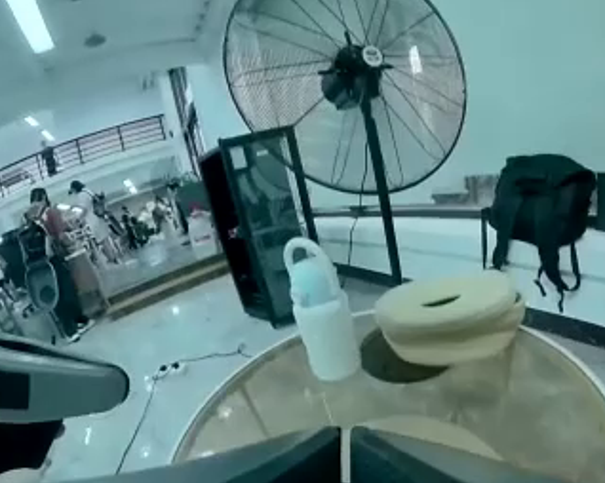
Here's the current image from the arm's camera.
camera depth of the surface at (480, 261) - 113.0 cm.
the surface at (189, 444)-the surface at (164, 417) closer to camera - The surface at (189, 444).
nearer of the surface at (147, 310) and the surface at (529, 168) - The surface at (529, 168).
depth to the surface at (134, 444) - 106.3 cm.
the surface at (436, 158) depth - 81.6 cm.
